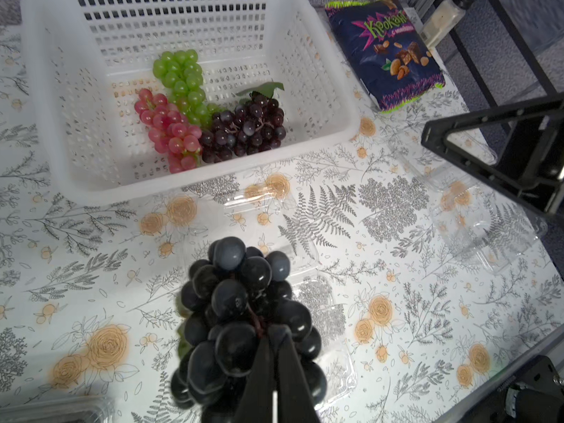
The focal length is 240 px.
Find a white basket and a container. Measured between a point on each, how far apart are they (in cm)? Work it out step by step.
White basket: pixel (93, 43), depth ≈ 31.8 cm
Container: pixel (488, 231), depth ≈ 44.9 cm
Gap across the image ≈ 69.4 cm
Depth gap = 44.9 - 31.8 = 13.1 cm
Total distance = √(gap across the image² + depth gap²) = √(69.4² + 13.1²) = 70.6 cm
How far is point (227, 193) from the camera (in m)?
0.357
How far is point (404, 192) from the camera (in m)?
0.430
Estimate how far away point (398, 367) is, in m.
0.344
